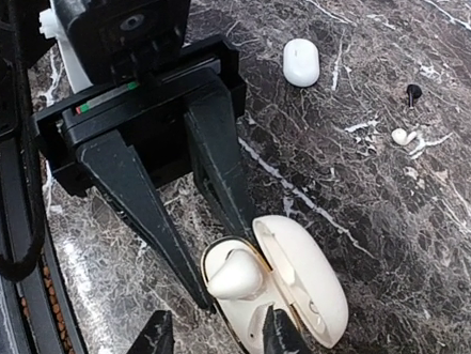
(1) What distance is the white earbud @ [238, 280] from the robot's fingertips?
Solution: 2.1 centimeters
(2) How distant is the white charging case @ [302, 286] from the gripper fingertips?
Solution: 3.3 centimeters
